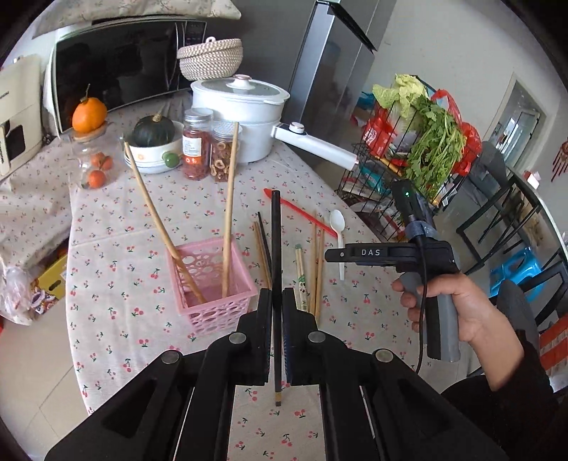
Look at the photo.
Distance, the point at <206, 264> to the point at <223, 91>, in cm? 36.7
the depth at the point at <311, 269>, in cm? 36.1
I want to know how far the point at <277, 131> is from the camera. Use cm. 46.7
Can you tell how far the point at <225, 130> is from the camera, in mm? 372
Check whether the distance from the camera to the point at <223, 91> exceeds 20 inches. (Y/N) N
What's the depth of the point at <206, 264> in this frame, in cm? 25.5
